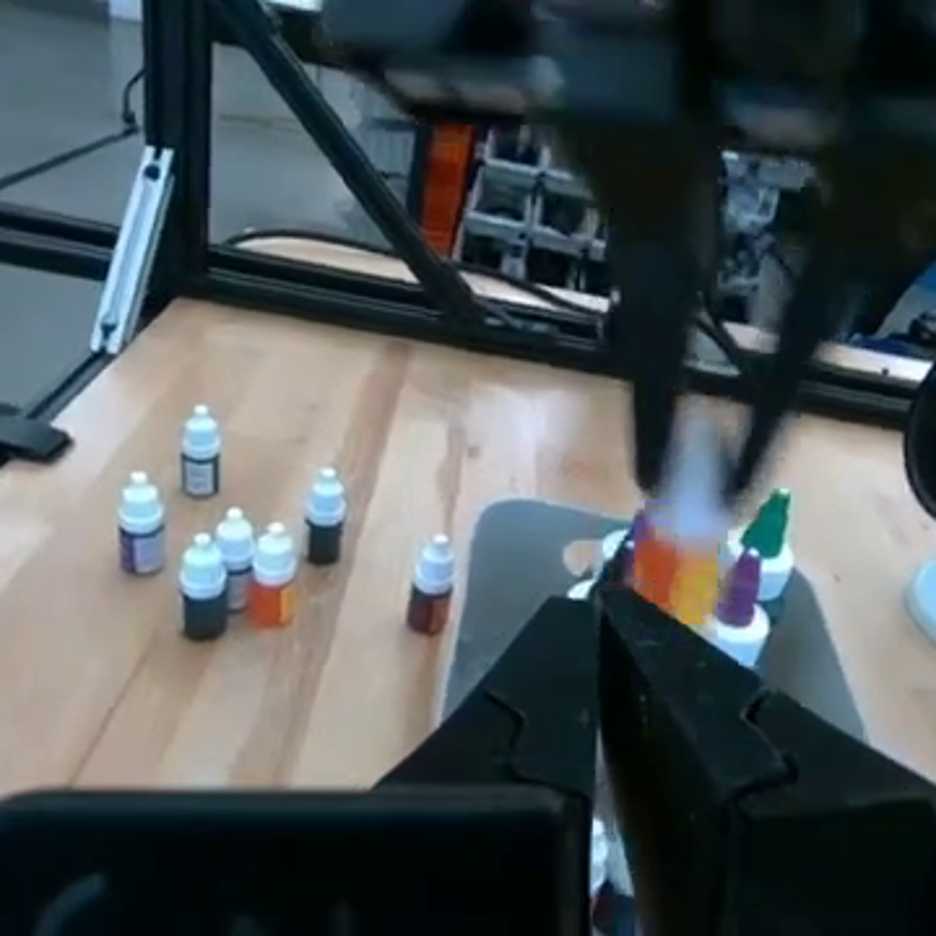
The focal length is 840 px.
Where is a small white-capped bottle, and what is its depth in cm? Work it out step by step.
Position in the image: (141, 557)
Edges: (141, 471), (141, 573)
Apparent size = 573 - 471 = 102 px
True size ≈ 4.7 cm
Distance from the camera = focal length · true size / apparent size = 840 · 4.7 / 102 = 38.7 cm
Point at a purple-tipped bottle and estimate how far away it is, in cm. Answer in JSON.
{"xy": [737, 609], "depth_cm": 27.3}
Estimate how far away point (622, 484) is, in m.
0.532
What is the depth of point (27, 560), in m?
0.375
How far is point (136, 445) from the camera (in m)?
0.465
